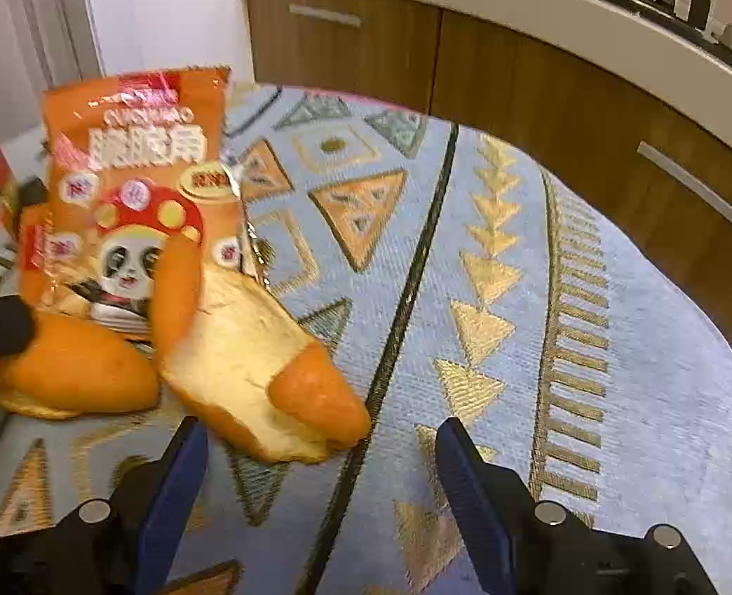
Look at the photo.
For the spot at (312, 448) and the spot at (375, 311), whose distance to the camera is larger? The spot at (375, 311)
Please estimate how far the spot at (397, 344) lies from the spot at (214, 314). About 6.6 centimetres
Depth comparison between the spot at (363, 351) and the spot at (214, 314): which is farther? The spot at (363, 351)
Along the viewing direction, how far away is the spot at (184, 311)? About 11.9 centimetres
Tell me how far into the scene the spot at (106, 118) sits, measured from the camera. About 12.8 centimetres
